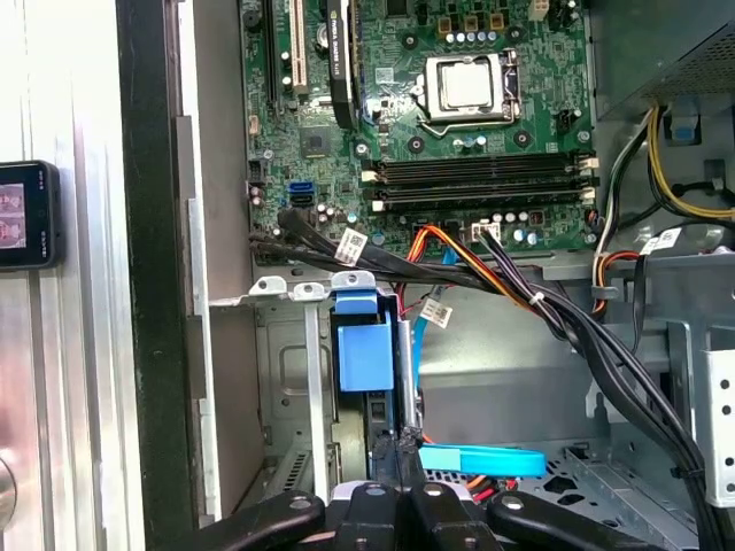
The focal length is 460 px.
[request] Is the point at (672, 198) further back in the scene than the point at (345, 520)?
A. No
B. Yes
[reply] B
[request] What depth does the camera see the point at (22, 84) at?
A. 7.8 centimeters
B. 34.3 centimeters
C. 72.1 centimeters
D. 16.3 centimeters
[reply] B
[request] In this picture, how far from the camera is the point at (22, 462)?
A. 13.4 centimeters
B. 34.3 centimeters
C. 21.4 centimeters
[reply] B
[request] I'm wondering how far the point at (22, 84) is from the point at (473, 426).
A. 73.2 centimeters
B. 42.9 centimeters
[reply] B
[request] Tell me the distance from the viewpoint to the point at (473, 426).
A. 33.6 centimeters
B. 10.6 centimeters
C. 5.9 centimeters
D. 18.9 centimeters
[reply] A
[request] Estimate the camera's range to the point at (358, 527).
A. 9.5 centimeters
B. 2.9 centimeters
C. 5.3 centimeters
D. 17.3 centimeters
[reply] A
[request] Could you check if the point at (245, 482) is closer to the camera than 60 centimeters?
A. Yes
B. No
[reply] A
